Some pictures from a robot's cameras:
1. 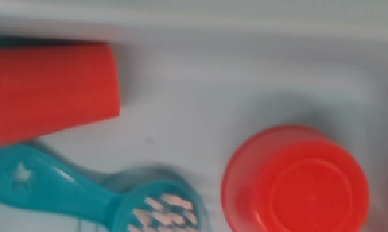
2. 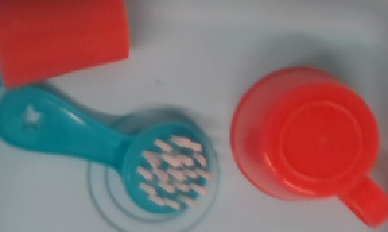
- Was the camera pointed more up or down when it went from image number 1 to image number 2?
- Down.
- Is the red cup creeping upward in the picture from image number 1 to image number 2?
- Yes.
